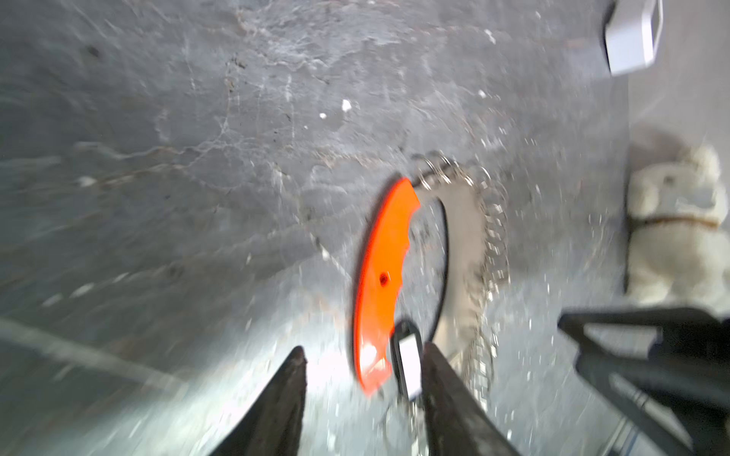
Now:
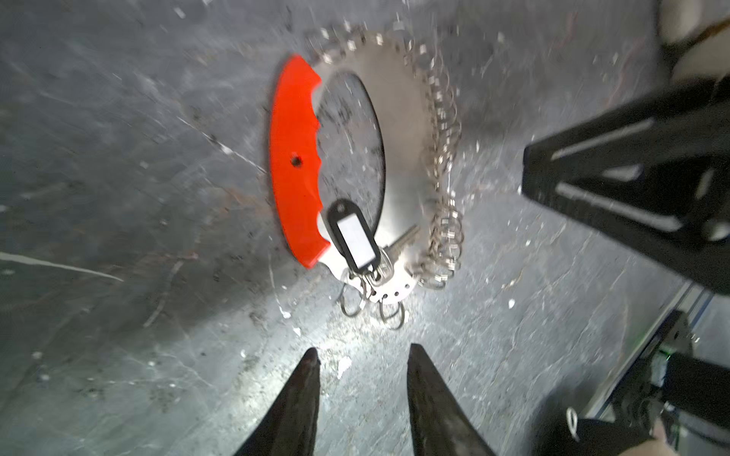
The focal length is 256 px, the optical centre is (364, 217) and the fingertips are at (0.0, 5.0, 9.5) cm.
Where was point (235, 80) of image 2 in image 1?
[350, 187]
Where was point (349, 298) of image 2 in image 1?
[390, 422]
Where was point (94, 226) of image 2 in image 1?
[180, 322]
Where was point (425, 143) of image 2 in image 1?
[476, 272]
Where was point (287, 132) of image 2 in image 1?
[383, 251]
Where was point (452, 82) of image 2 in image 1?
[502, 220]
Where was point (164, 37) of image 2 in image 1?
[303, 134]
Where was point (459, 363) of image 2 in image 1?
out of view
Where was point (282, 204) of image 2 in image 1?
[360, 322]
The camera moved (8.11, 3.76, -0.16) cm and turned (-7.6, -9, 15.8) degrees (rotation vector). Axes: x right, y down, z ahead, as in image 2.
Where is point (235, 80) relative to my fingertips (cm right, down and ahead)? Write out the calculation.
In image 1: (350, 187)
Lens distortion: small
Corrected for the turn = (350, 187) rotated by (7.6, 9, -15.8) degrees = (377, 152)
Parallax in x = 377 − 235 = 142 px
Pixels from centre = 377 − 364 = 13 px
Depth = (focal length × move right − pixels from centre × move ahead) ÷ parallax = (256 × 8.11 − 13 × (-0.16)) ÷ 142 = (2076.16 − (-2.08)) ÷ 142 = 2078.24 ÷ 142 = 14.6 cm
Right of the camera ≈ -7.4 cm
Down from the camera ≈ -7.3 cm
Offset = (right, down, depth) − fingertips = (-7.4, -7.3, 14.6) − (0.0, 5.0, 9.5) = (-7.4, -12.3, 5.1) cm
If I closed now, would that point be between the fingertips? no
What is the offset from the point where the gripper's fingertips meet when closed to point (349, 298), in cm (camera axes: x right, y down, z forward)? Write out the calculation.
In image 1: (390, 422)
Lens distortion: small
Corrected for the turn = (390, 422) rotated by (7.6, 9, -15.8) degrees = (476, 360)
Parallax in x = 476 − 349 = 127 px
Pixels from centre = 476 − 364 = 112 px
Depth = (focal length × move right − pixels from centre × move ahead) ÷ parallax = (256 × 8.11 − 112 × (-0.16)) ÷ 127 = (2076.16 − (-17.92)) ÷ 127 = 2094.08 ÷ 127 = 16.5 cm
Right of the camera ≈ -1.0 cm
Down from the camera ≈ 4.9 cm
Offset = (right, down, depth) − fingertips = (-1.0, 4.9, 16.5) − (0.0, 5.0, 9.5) = (-1.0, -0.1, 7.0) cm
If I closed now, would that point be between the fingertips? no
